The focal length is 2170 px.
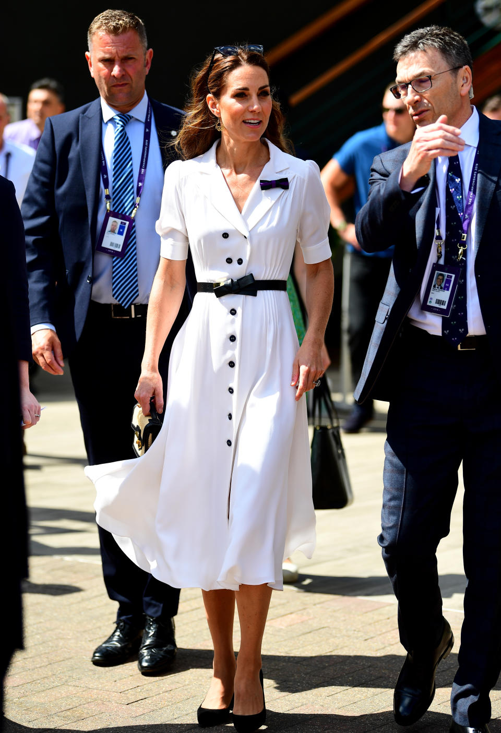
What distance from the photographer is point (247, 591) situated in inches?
282

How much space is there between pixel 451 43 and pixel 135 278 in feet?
7.31

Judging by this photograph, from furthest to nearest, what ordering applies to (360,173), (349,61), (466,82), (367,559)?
(349,61) > (360,173) > (367,559) > (466,82)

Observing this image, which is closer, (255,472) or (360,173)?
(255,472)

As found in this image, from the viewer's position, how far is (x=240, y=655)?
283 inches

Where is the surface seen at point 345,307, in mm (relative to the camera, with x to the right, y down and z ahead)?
(867, -540, 19891)

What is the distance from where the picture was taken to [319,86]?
23547 millimetres

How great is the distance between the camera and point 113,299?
28.3ft

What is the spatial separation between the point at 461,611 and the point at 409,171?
346cm

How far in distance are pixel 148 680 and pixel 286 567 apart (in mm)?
2524

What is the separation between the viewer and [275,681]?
8078mm

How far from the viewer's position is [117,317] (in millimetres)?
8672

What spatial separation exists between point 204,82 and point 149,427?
1.23 meters

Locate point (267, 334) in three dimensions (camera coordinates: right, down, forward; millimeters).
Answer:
(57, -106, 7254)

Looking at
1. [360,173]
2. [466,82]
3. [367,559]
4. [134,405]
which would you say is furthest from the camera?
[360,173]

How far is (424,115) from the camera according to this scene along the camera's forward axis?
6.73 meters

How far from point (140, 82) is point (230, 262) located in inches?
65.5

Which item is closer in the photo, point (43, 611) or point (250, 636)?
point (250, 636)

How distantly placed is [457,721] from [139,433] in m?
1.71

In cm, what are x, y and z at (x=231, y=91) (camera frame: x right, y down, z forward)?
(-6, -93, 730)

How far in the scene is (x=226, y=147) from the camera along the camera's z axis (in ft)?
25.0

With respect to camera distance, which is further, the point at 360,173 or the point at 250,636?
the point at 360,173

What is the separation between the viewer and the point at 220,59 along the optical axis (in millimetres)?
7406
